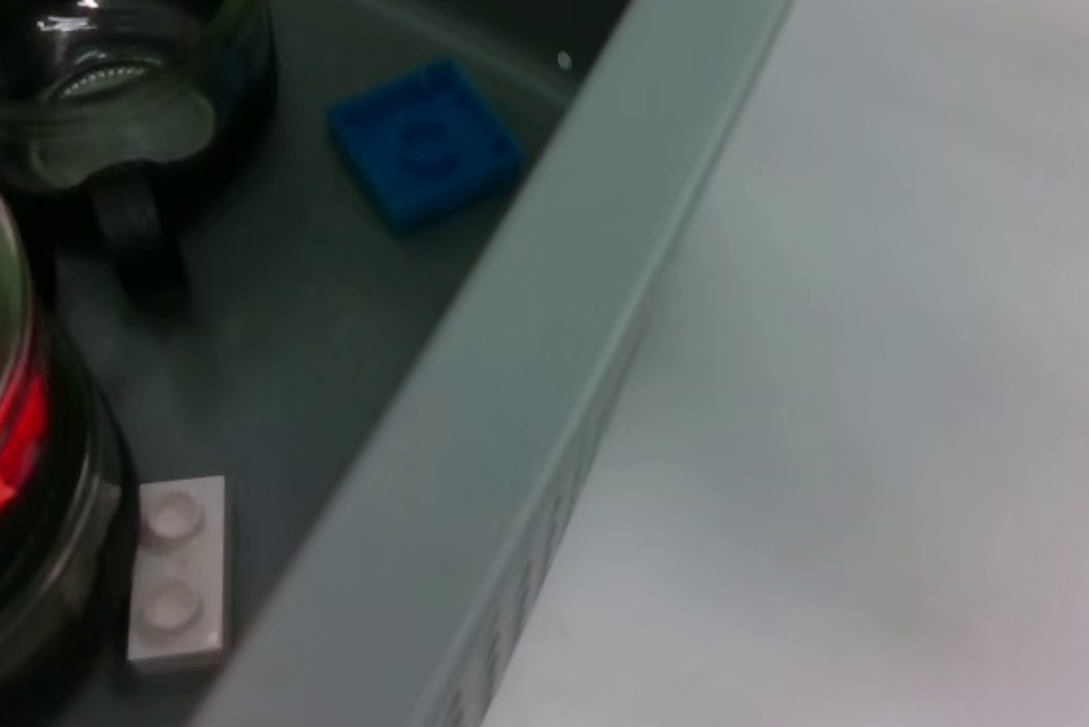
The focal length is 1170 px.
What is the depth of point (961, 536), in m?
0.228
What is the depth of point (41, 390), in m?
0.158
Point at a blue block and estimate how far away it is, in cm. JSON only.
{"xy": [424, 142], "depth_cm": 25.8}
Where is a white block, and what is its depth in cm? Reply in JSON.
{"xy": [179, 593], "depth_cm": 20.2}
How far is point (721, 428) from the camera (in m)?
0.237
